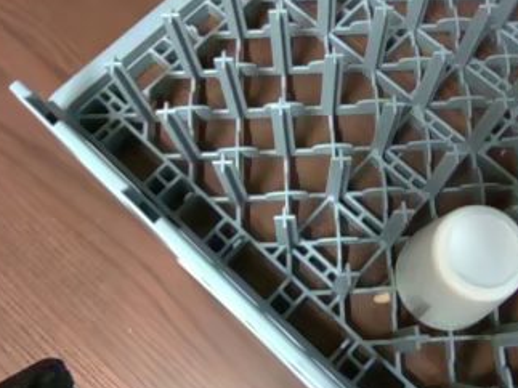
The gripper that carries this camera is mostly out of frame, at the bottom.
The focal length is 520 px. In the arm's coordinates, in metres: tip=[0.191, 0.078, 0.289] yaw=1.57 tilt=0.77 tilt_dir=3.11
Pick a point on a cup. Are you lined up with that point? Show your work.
Cup: pixel (464, 266)
Going straight down, the gripper lands at: (302, 373)
Gap right in the picture ≈ 0.091 m
Gap up in the picture ≈ 0.058 m
Picture right, in the arm's axes = (cos(yaw), sin(yaw)) = (cos(1.57), sin(1.57)) = (0.001, 1.000)
Picture up, in the arm's axes = (-sin(yaw), cos(yaw)) = (-1.000, 0.001)
Move = gap right * picture right + gap up * picture up = 0.091 * (0.001, 1.000) + 0.058 * (-1.000, 0.001) = (-0.058, 0.091) m
Goal = tip + move = (0.191, 0.078) + (-0.058, 0.091) = (0.133, 0.169) m
Length of the move = sqrt((-0.058)^2 + 0.091^2) = 0.108 m
Lined up (within 0.02 m)? 0.108 >= 0.02, so no
